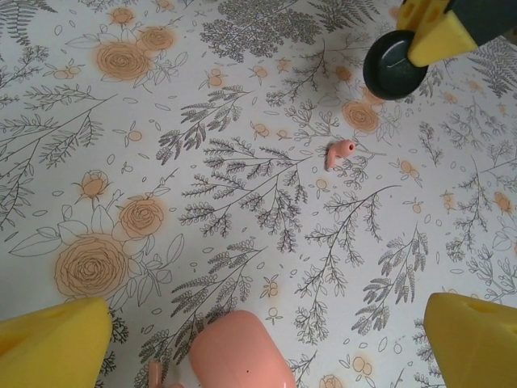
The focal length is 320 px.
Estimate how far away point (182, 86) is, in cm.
26.5
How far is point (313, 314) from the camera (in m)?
0.207
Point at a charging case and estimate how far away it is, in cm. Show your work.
Position in the image: (238, 356)
Edge pixels: (190, 349), (278, 349)
Span in the image = 278 - 190 = 88 px
Actual span ~ 4.8 cm
Depth = focal length * actual span / span in the image = 320 * 4.8 / 88 = 17.5 cm
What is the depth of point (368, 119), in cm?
30.8
